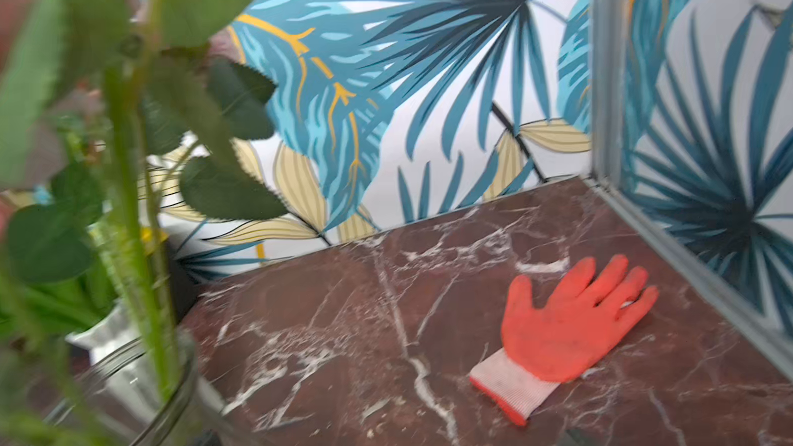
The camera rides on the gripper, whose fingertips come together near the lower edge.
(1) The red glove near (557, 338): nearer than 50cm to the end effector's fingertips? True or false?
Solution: true
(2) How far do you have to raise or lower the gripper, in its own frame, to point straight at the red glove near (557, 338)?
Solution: down: 14.8cm
